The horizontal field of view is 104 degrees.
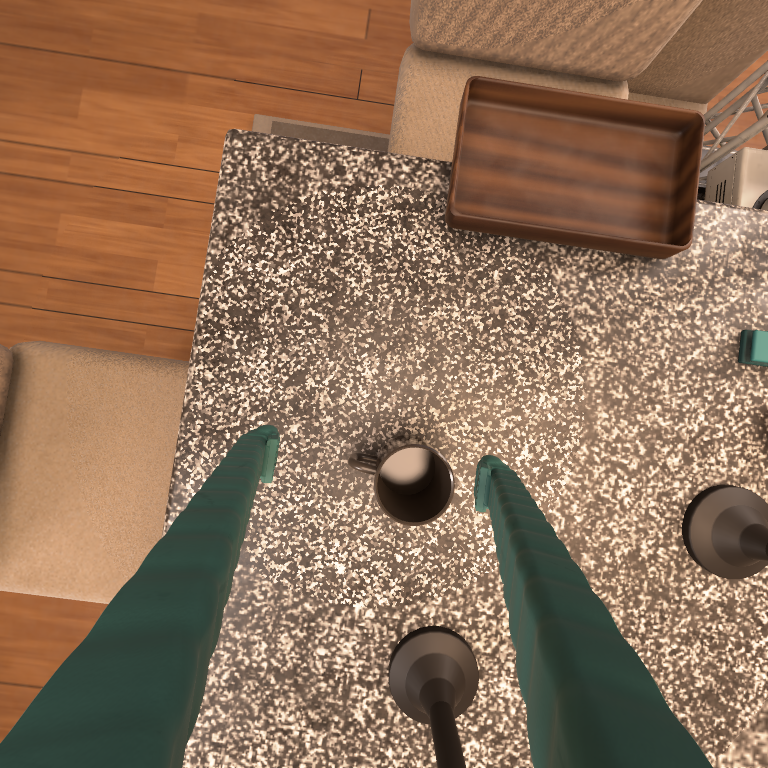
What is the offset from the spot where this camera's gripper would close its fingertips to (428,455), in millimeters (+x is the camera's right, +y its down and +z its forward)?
(70, 23, 127)

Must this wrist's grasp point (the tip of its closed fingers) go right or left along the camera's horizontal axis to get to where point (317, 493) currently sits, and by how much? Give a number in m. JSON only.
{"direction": "left", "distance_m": 0.088}

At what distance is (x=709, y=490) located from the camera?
0.43 meters

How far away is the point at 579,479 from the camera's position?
0.43 m

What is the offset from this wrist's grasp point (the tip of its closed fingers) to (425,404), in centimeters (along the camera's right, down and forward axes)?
(6.7, -4.9, 13.5)

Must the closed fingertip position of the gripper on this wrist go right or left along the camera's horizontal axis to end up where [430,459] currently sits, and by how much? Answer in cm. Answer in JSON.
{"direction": "right", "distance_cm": 7.3}

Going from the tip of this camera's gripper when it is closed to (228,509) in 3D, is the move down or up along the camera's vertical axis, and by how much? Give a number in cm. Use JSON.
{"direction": "up", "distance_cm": 2.9}

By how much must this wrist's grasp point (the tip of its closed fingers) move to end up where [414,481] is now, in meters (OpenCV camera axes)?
(0.050, 0.059, 0.125)

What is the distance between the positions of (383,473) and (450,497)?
0.11 m

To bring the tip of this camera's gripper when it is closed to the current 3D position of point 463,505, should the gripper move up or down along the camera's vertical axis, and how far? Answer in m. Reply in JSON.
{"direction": "down", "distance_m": 0.096}

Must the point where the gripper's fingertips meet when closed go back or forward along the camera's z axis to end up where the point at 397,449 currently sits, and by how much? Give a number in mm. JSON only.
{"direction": "forward", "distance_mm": 41}

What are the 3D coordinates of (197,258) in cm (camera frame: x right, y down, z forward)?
(-74.7, -50.3, 118.5)

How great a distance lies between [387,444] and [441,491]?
3.55 inches

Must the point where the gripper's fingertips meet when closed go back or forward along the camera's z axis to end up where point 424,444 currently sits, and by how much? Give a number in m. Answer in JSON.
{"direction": "forward", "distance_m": 0.052}

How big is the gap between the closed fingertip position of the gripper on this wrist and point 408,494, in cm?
15.2

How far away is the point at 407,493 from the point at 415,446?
0.386 feet

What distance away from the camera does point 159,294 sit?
117.8 cm

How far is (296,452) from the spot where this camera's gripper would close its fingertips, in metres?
0.18

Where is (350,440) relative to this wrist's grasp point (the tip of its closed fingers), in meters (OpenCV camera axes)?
(-0.041, 0.002, 0.131)

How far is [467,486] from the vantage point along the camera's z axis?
1.395ft
